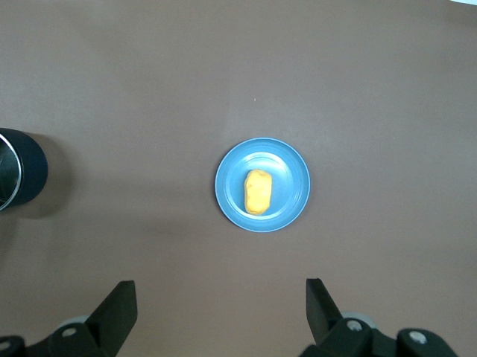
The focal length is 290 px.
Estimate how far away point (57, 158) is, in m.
0.594
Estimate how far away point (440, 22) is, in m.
0.606
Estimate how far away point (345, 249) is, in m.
0.639
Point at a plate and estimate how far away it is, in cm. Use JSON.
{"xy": [270, 155], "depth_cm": 60.7}
